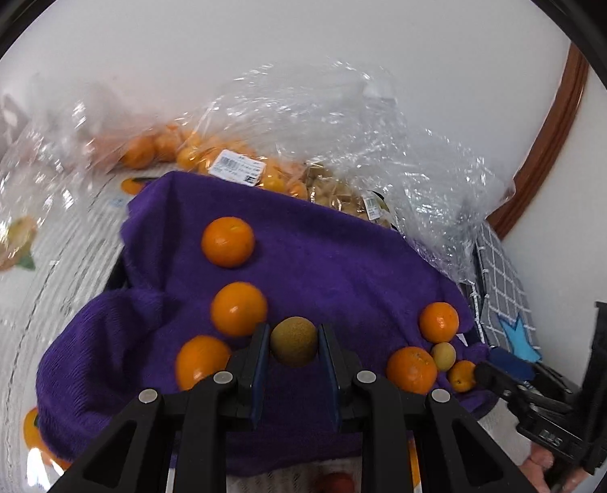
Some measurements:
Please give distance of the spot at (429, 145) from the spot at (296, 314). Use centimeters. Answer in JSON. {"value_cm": 26.1}
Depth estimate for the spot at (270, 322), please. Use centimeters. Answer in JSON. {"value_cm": 16.6}
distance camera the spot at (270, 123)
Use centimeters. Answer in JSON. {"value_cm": 29.2}
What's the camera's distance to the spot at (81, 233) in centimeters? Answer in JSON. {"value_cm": 14.9}
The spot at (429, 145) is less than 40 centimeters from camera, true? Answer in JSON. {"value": true}
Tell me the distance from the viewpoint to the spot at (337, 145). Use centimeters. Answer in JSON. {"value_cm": 32.1}
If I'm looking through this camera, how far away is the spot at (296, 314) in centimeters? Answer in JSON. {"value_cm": 18.1}
